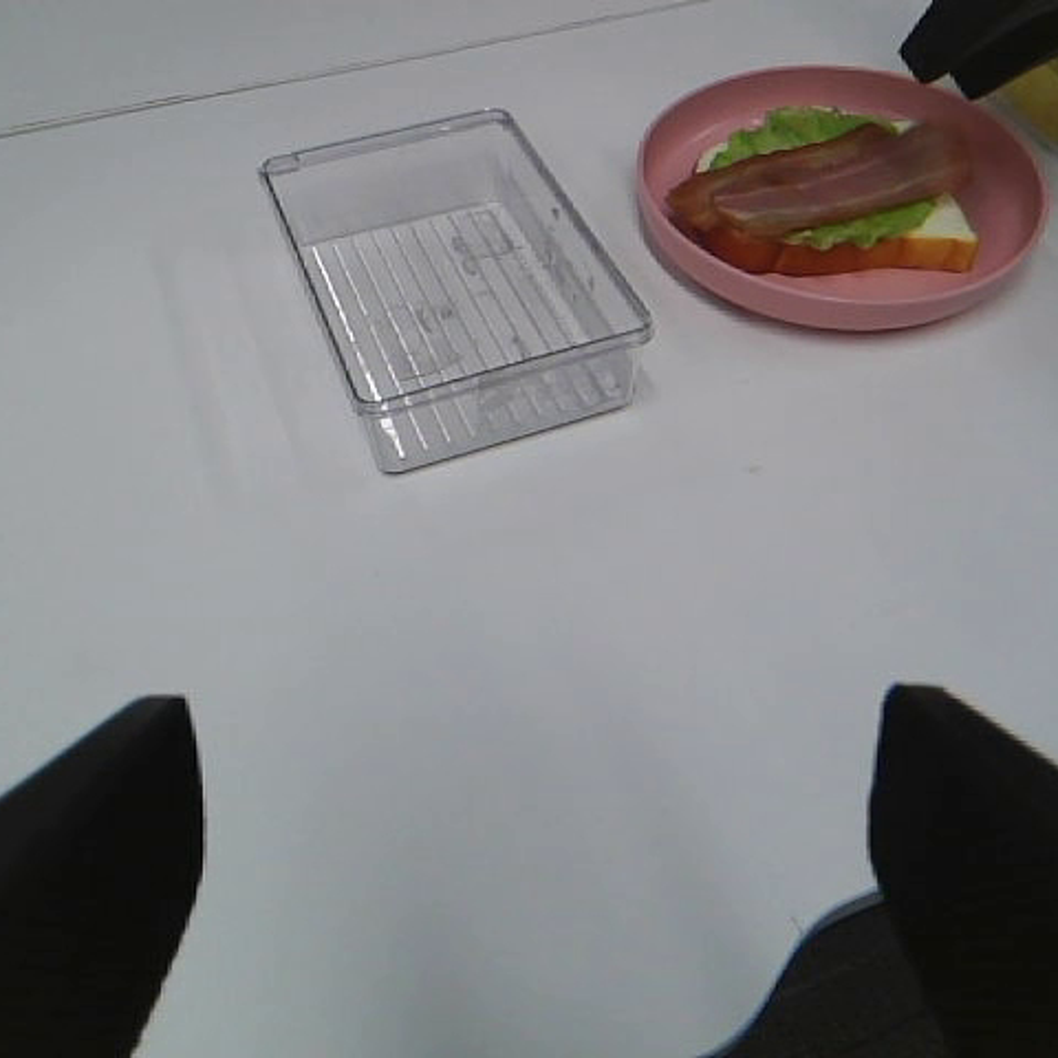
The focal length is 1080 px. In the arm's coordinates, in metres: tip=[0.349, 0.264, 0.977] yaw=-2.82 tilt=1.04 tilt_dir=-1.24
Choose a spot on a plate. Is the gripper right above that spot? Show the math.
Plate: at (847, 298)
Where the gripper would land: below the picture
Error right in the picture ≈ 0.150 m
Error up in the picture ≈ 0.333 m
Picture right, in the arm's axes = (cos(yaw), sin(yaw)) = (cos(-2.82), sin(-2.82)) = (-0.949, -0.316)
Picture up, in the arm's axes = (-sin(yaw), cos(yaw)) = (0.316, -0.949)
Move = error right × picture right + error up × picture up = 0.150 × (-0.949, -0.316) + 0.333 × (0.316, -0.949) = (-0.037, -0.363) m
Goal = tip + move = (0.349, 0.264) + (-0.037, -0.363) = (0.312, -0.099) m
Length of the move = √((-0.037)² + (-0.363)²) = 0.365 m
Lined up (within 0.02 m)? 0.365 ≥ 0.02, so no
